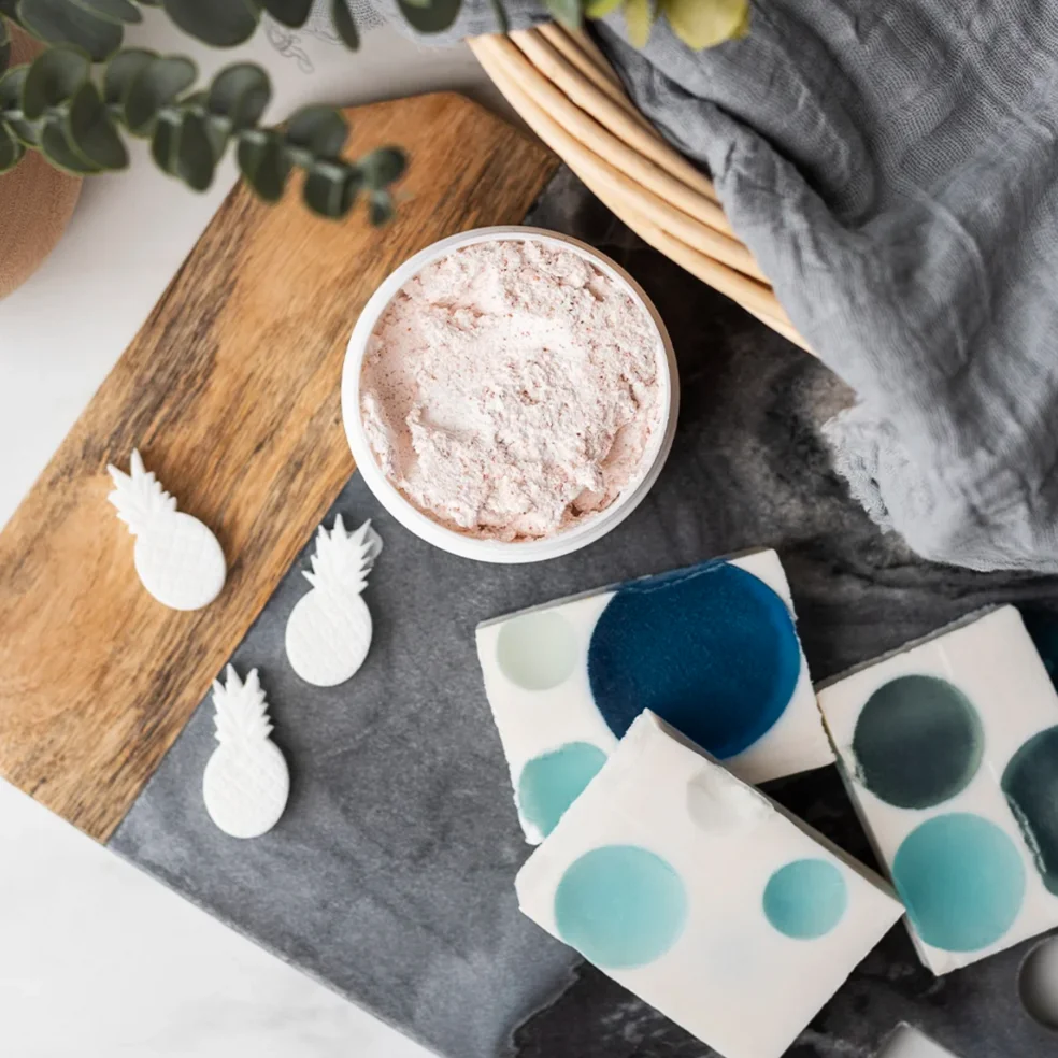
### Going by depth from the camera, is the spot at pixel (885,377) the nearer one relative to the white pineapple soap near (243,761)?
Yep.

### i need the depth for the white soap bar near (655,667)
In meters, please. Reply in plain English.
Along the camera's viewing axis, the white soap bar near (655,667) is 0.460 m out.

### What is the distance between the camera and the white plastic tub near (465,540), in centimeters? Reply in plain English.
In this image, the depth of the white plastic tub near (465,540) is roughly 42.9 cm.

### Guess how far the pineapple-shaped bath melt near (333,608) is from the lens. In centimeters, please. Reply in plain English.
The z-distance from the camera to the pineapple-shaped bath melt near (333,608) is 46.1 cm.

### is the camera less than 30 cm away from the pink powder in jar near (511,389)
Nope.

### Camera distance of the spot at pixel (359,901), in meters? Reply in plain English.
The distance from the camera to the spot at pixel (359,901) is 0.470 m.

